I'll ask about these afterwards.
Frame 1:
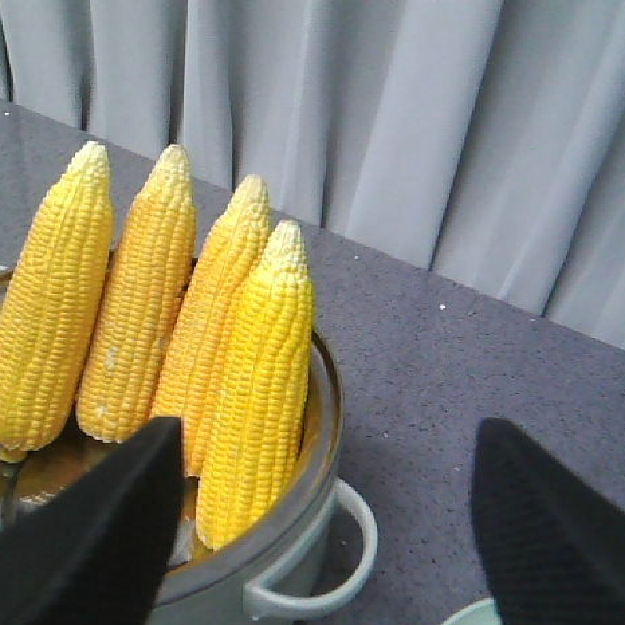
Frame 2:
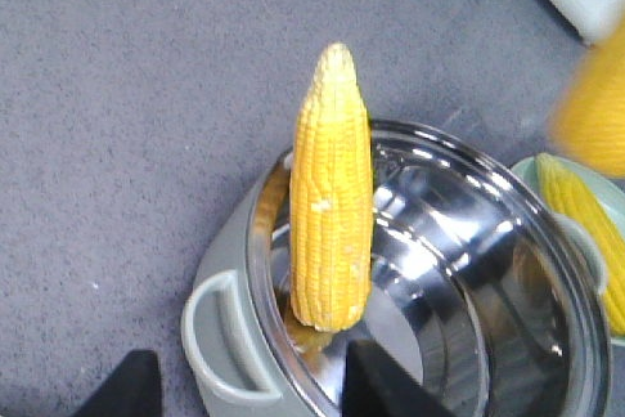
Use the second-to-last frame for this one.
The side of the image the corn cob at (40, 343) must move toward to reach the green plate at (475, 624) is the right.
